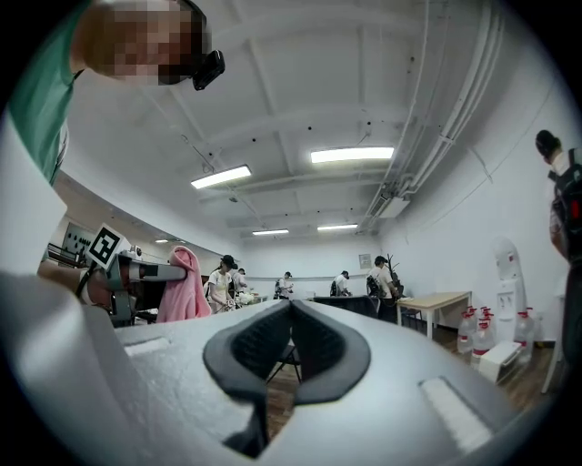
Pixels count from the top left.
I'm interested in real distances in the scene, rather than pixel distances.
Straight-line distance, pixel <195, 142> to pixel <265, 176>? -> Approx. 1.79 meters
nearer the camera? pixel <175, 227> or pixel <195, 142> -> Pixel <195, 142>
Distance from camera to pixel <268, 279>: does it exceed 4 meters? Answer yes or no. -> Yes
distance pixel <327, 285> and pixel <268, 279> -> Approx. 2.48 meters
Please report the distance between the lens and pixel <327, 285>. -> Approx. 5.02 meters
